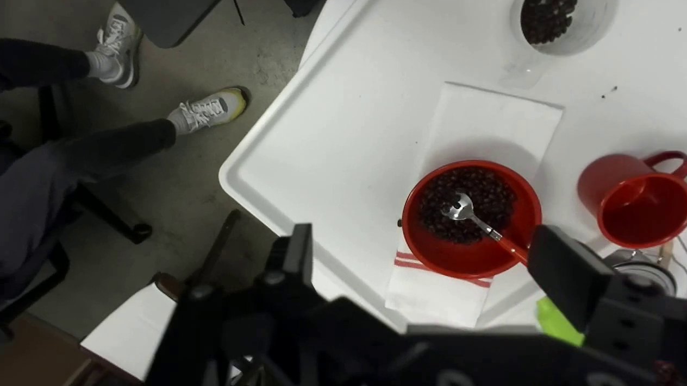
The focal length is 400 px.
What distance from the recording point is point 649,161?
1.607ft

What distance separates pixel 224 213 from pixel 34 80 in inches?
31.05

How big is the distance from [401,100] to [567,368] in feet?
1.542

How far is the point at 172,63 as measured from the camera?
1.446m

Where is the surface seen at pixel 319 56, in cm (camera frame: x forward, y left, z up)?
(49.4, 2.9, 17.0)

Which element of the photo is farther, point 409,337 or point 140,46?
point 140,46

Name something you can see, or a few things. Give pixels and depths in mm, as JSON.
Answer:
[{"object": "jug", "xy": [589, 31], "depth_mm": 405}, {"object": "red-handled spoon", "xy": [508, 246], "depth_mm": 507}]

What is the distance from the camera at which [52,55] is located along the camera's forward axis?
3.724ft

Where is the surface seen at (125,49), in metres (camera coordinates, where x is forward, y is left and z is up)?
(1.345, 0.735, 0.484)

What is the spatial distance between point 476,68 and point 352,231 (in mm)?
286

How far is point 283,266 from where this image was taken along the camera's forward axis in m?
0.125

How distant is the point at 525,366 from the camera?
3.40 inches

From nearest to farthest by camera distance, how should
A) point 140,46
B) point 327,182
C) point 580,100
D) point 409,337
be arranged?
point 409,337, point 580,100, point 327,182, point 140,46

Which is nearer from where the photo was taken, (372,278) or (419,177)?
(419,177)

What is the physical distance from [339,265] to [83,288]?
6.173ft

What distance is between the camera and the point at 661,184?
1.517ft

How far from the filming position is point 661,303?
0.113m

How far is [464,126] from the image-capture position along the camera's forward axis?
51.2cm
